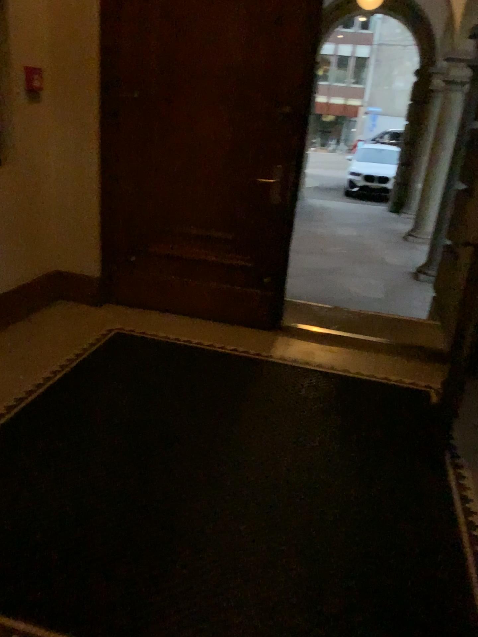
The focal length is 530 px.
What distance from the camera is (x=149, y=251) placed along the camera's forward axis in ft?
12.3

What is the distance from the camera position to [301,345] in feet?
11.5

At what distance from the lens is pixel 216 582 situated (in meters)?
1.70

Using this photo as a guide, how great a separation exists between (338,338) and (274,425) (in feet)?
3.96

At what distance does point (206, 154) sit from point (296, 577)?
2.59 m

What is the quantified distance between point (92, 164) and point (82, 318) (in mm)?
1059

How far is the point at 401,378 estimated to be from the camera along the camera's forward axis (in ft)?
10.5

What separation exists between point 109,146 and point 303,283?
2.03 metres

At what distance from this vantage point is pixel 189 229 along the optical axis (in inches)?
144

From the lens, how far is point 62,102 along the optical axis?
3463 millimetres

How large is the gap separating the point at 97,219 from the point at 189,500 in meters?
2.32

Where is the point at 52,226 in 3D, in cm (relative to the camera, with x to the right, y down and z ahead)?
(-131, -60, 371)

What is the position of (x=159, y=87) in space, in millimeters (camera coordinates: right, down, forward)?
(-504, -1437, 3367)

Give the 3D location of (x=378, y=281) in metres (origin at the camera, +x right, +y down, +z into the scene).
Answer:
(1.32, -0.29, 4.95)

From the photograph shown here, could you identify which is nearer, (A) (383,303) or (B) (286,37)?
(B) (286,37)

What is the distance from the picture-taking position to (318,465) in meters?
2.34

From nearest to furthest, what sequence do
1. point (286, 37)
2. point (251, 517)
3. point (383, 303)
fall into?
point (251, 517)
point (286, 37)
point (383, 303)

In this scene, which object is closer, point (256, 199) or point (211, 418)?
point (211, 418)

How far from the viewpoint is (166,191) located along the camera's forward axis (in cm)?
359

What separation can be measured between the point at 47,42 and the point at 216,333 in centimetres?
213

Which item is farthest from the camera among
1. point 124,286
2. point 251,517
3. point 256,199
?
point 124,286

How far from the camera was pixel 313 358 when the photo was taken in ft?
11.0

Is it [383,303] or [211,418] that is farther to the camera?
[383,303]
